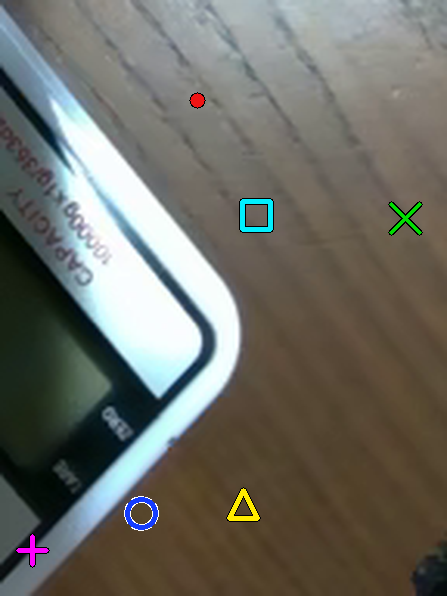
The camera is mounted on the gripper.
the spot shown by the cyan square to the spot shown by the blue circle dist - 0.054 m
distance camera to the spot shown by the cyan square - 0.185 m
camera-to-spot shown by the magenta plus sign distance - 0.158 m
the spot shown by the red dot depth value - 0.178 m
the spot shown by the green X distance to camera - 0.194 m
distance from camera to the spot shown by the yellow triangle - 0.191 m
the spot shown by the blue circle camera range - 0.185 m
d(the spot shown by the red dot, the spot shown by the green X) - 0.046 m
